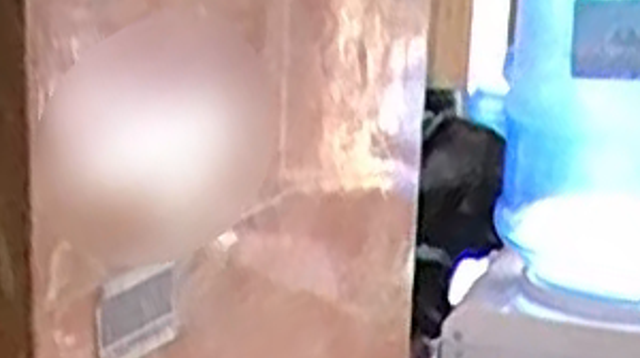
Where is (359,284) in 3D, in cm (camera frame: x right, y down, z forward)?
(2.4, 6.3, 75.1)

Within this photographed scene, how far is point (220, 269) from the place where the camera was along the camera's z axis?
0.584 m

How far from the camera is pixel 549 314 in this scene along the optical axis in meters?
1.269

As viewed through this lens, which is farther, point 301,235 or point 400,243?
point 400,243

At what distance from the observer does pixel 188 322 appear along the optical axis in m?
0.559

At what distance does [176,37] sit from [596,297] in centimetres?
80.5

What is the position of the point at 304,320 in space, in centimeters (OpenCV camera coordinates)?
(-0.9, 7.7, 68.0)

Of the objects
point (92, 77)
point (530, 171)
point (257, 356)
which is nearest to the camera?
point (92, 77)

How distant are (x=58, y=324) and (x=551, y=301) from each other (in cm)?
88.0

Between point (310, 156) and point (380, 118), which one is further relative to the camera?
point (380, 118)

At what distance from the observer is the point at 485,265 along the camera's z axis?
145.2 cm

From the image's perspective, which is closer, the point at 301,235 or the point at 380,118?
the point at 301,235

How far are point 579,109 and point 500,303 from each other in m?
0.217

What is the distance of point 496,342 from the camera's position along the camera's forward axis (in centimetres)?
126.0

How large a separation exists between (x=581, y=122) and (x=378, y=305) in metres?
0.597

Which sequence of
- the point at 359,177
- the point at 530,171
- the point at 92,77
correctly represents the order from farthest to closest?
the point at 530,171 > the point at 359,177 > the point at 92,77

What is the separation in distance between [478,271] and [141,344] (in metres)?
0.961

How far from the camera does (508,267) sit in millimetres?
1353

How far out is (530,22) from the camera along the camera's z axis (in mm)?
1347

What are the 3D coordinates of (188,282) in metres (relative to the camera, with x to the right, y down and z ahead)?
(-0.058, 0.046, 0.558)

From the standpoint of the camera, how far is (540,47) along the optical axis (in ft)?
4.360

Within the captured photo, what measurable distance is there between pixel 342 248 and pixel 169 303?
0.627ft

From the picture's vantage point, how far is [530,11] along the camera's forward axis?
4.421 feet
